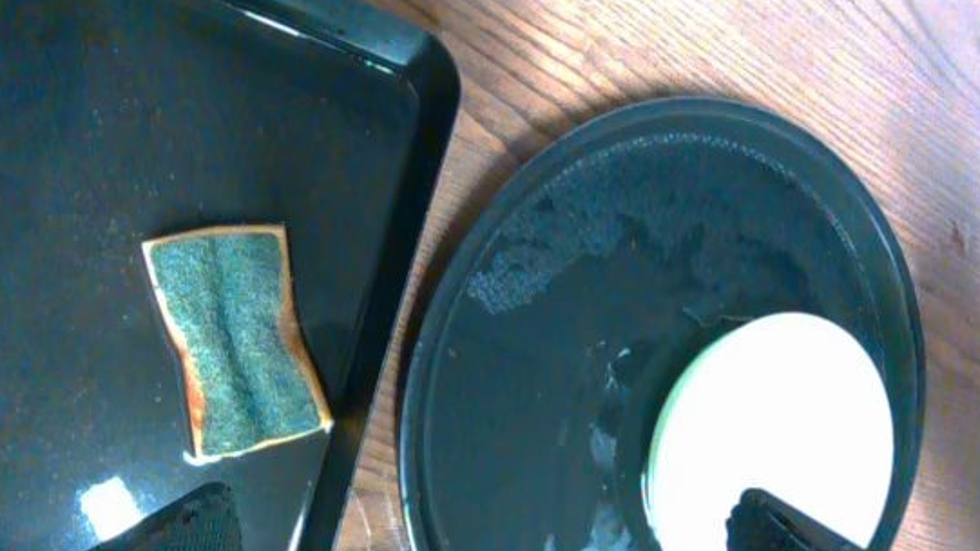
The gap between the jaw tips and the plate at <788, 419> is about 33.6 cm.
Aligning the TCP with the sponge at <236, 341> requires a shift to the left.
With respect to the gripper tips, the lateral displacement of the round tray at <625, 220> is 8.0 cm to the right.
